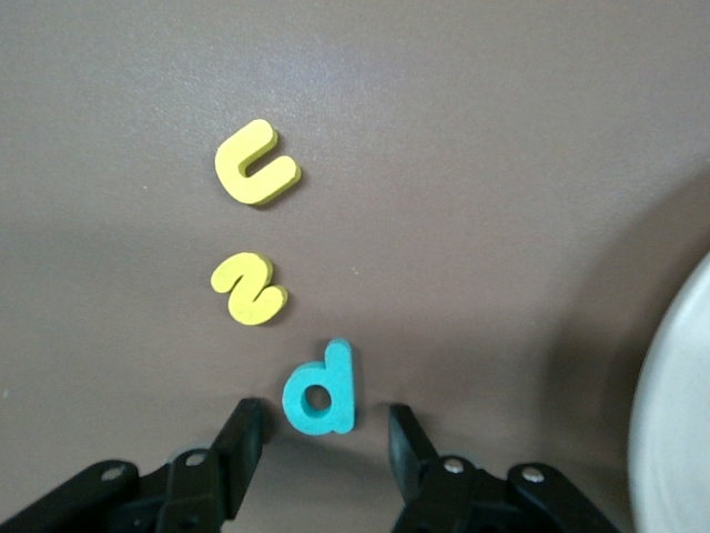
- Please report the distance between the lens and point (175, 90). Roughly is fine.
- approx. 15cm
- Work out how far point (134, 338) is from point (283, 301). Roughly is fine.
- approx. 6cm
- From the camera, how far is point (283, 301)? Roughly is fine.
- approx. 15cm
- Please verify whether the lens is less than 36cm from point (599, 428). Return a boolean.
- true
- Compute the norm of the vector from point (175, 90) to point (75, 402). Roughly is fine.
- approx. 12cm
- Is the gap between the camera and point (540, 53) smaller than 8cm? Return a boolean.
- false
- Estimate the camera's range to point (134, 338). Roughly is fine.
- approx. 16cm
